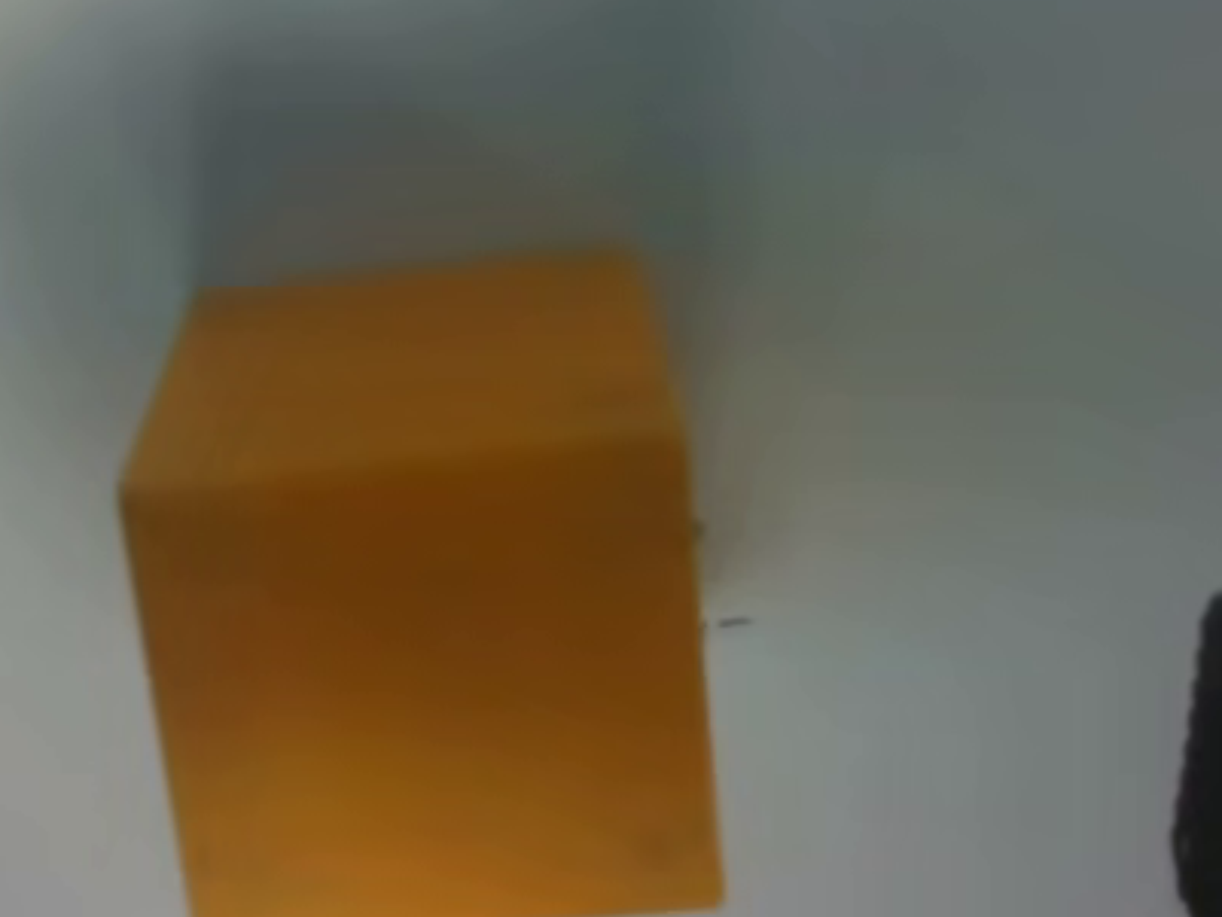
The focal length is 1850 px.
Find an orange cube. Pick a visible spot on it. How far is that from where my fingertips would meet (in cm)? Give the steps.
Where the fingertips would meet: pixel (517, 702), depth: about 12.0 cm
Orange cube: pixel (406, 482), depth: about 11.6 cm
Forward = object depth - fingertip depth = 11.6 - 12.0 = -0.4 cm
Right of the fingertips: about -0.7 cm
Down from the fingertips: about -1.5 cm
Total distance = sqrt(forward^2 + right^2 + down^2) = sqrt((-0.4)^2 + (-0.7)^2 + (-1.5)^2) = 1.7 cm
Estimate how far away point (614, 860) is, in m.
0.12
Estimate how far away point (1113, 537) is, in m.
0.15
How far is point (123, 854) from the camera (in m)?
0.16
